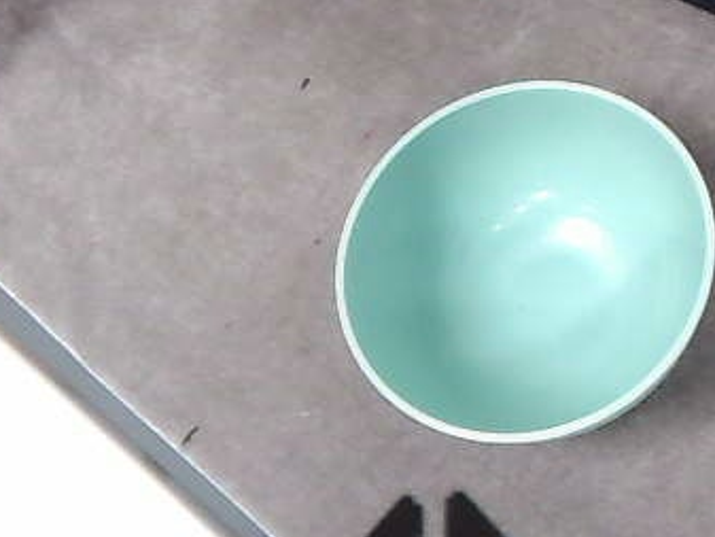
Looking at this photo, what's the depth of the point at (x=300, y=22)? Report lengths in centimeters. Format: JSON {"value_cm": 43.3}
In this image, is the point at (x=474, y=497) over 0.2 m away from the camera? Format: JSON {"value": true}
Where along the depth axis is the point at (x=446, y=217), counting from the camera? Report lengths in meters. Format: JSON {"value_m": 0.335}
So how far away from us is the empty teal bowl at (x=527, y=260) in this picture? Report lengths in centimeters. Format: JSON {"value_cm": 34.1}
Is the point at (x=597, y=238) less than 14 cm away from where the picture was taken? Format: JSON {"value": false}
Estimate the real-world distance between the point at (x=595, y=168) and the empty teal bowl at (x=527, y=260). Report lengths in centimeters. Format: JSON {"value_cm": 4.3}
